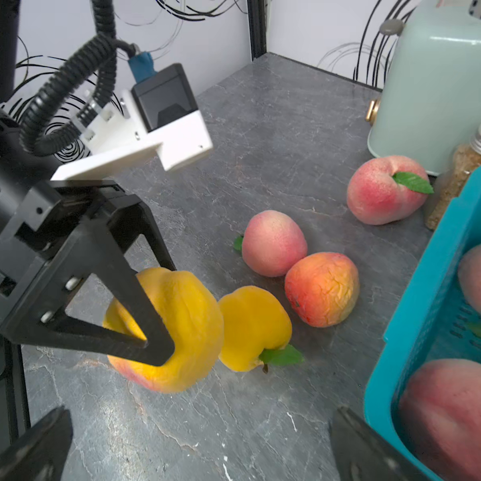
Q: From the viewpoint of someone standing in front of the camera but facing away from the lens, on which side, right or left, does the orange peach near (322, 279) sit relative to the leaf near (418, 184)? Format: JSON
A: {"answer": "left"}
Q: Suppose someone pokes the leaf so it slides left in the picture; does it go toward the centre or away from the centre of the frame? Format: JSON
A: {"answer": "toward the centre"}
